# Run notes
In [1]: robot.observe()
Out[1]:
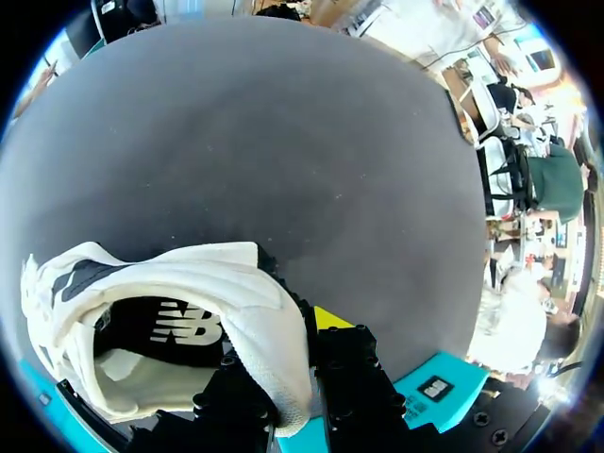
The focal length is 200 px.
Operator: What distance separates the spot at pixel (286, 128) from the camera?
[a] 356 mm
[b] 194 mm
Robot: [b] 194 mm
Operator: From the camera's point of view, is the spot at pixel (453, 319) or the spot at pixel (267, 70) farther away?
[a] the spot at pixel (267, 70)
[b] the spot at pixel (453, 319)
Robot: [b] the spot at pixel (453, 319)
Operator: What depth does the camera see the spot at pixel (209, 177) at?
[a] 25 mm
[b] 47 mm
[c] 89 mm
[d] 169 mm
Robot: [d] 169 mm
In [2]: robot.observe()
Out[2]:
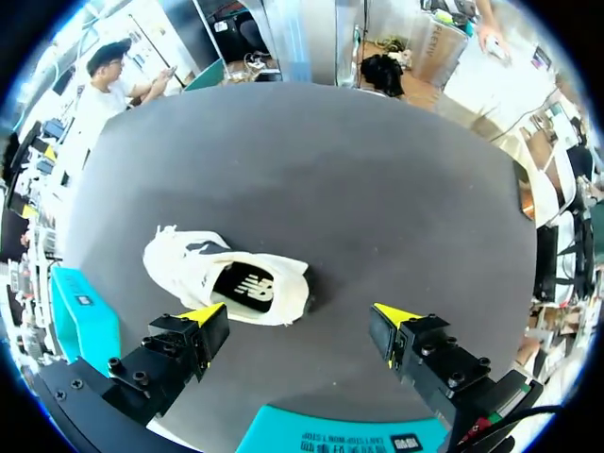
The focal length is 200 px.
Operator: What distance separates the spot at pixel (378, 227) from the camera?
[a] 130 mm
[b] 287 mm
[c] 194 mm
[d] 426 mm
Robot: [b] 287 mm
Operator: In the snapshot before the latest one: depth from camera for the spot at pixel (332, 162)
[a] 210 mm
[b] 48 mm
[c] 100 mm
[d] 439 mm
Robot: [a] 210 mm
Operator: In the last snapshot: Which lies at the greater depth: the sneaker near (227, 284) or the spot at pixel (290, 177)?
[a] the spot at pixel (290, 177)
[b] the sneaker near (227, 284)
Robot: [a] the spot at pixel (290, 177)
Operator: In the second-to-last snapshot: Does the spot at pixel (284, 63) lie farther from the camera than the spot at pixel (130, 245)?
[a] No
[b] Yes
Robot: [b] Yes
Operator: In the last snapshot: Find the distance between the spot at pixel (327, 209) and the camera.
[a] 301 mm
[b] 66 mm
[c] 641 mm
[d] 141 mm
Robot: [a] 301 mm
